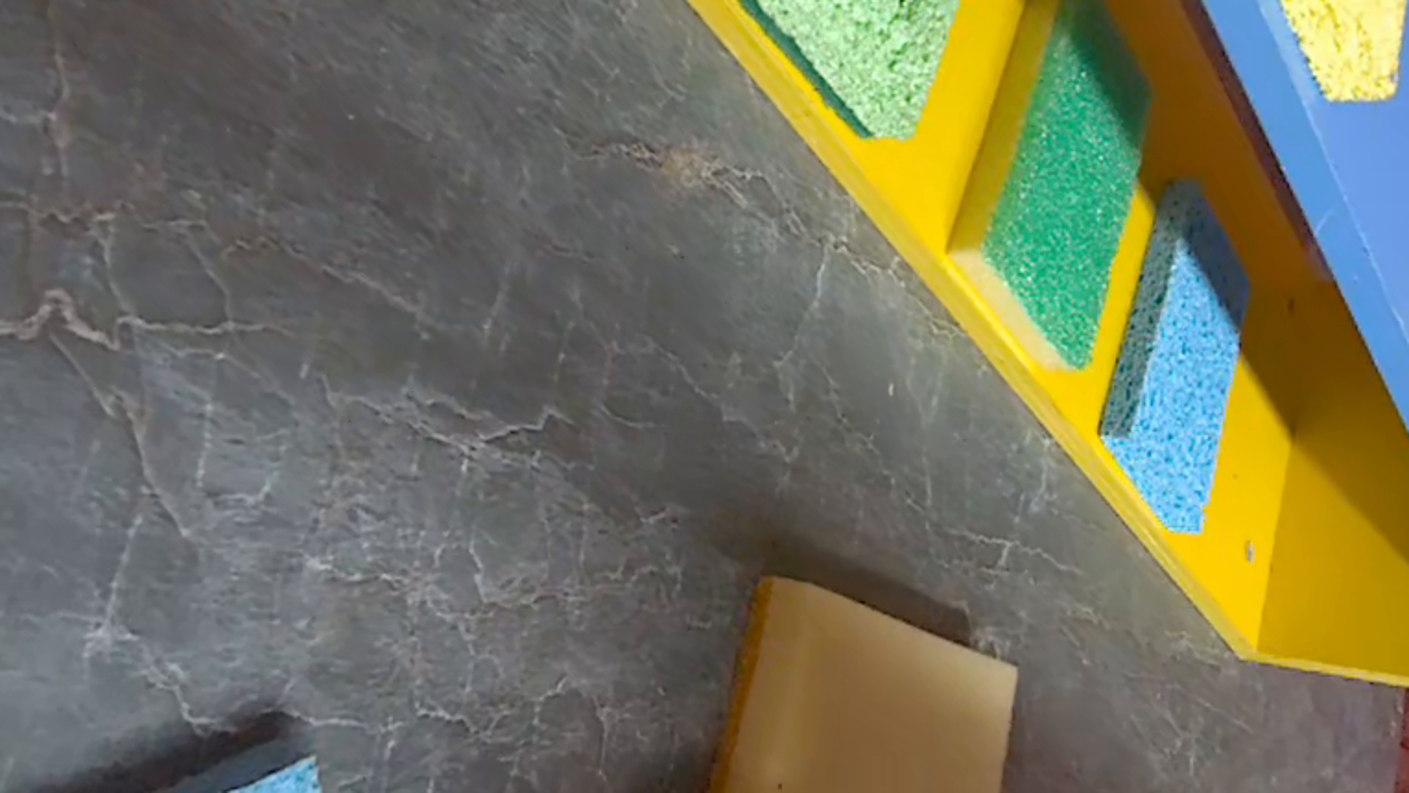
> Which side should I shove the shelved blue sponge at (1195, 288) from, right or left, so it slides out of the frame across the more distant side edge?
right
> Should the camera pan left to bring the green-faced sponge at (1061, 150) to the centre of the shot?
no
